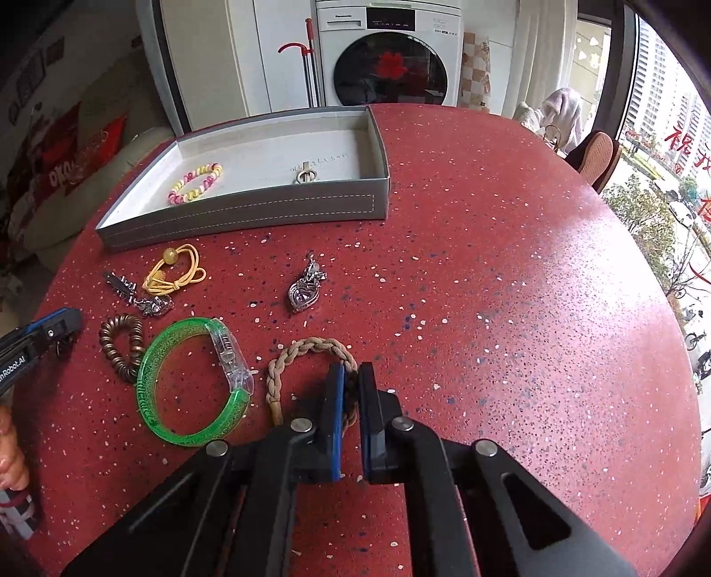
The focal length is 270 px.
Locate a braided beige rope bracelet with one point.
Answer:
(307,349)

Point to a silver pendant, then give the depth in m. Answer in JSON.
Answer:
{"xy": [307, 288], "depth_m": 0.162}

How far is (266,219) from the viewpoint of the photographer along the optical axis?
0.198 metres

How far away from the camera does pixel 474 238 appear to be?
188 mm

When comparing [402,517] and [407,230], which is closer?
[402,517]

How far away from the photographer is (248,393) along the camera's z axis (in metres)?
0.126

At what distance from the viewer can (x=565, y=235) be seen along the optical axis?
0.625 feet

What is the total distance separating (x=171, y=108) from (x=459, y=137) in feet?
3.640

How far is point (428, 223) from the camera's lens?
0.652 ft

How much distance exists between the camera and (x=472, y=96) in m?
0.925

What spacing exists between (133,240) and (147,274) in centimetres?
5.6

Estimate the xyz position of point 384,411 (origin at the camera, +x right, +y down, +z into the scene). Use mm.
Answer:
(12, 35, 84)

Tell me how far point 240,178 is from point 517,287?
0.276 metres

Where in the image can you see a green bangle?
[191, 382]

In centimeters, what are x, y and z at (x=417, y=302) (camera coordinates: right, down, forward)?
(4.1, 0.0, 15.9)

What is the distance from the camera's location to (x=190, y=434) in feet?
0.387

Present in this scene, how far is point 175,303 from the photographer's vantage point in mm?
169

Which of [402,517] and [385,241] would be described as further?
[385,241]

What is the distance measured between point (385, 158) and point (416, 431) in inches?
7.59

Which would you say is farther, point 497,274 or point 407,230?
point 407,230

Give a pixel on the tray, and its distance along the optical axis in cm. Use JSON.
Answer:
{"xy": [249, 213], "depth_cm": 19.3}
